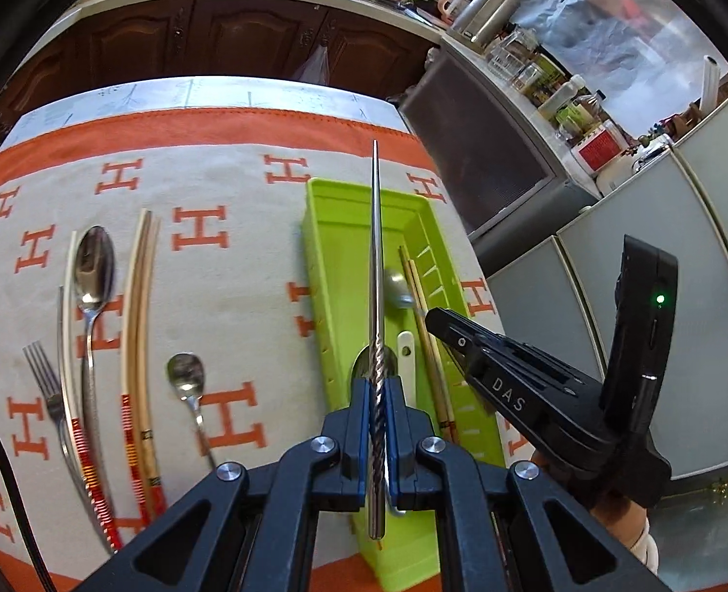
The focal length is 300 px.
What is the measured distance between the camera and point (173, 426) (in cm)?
15.0

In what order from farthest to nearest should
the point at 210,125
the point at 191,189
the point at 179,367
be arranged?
1. the point at 210,125
2. the point at 191,189
3. the point at 179,367

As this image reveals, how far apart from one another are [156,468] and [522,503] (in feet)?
0.639

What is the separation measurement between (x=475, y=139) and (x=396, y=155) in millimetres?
429

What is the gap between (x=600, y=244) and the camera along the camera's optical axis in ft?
1.414

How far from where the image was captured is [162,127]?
0.236 metres

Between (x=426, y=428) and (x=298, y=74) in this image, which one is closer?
(x=426, y=428)

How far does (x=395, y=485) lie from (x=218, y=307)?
17.7 cm

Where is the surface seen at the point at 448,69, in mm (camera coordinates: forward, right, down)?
(678, 243, -679)

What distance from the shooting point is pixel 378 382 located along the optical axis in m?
0.121

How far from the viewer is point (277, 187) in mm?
262

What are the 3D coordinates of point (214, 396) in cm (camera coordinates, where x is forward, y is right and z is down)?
(17.1, -9.8, 6.5)

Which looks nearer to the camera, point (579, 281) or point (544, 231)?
point (579, 281)

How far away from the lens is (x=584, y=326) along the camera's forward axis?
464mm

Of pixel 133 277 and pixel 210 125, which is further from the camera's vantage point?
pixel 210 125

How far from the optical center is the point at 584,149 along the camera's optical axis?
52.6 centimetres

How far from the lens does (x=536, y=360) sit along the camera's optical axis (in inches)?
5.37

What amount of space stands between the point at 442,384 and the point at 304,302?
0.131 metres

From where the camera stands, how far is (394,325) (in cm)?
24.9

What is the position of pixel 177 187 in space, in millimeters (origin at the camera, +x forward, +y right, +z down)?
(218, -167, -99)

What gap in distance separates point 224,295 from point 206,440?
0.103m

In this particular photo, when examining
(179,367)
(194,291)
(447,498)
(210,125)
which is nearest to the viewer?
(447,498)

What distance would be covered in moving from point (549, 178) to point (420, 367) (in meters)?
0.512
